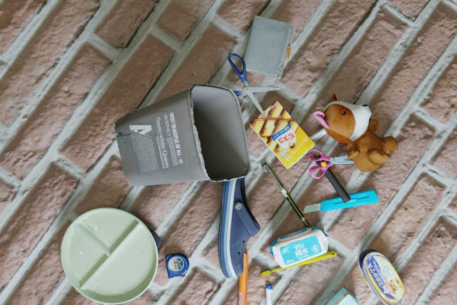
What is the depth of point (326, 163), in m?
1.155
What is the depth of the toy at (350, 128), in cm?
113.2
